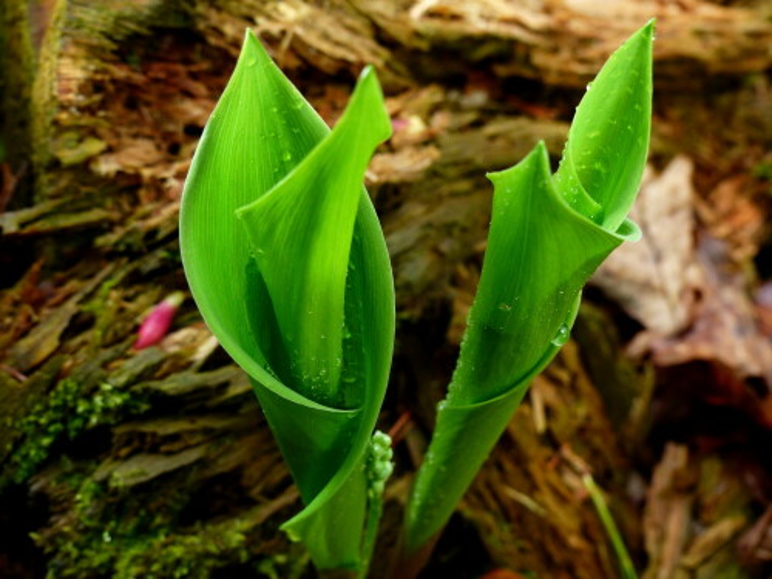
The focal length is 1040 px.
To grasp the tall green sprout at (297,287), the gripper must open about 4.1 centimeters.
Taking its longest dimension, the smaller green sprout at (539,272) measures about 12.5 centimeters.
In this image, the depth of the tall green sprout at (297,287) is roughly 21.4 centimeters.
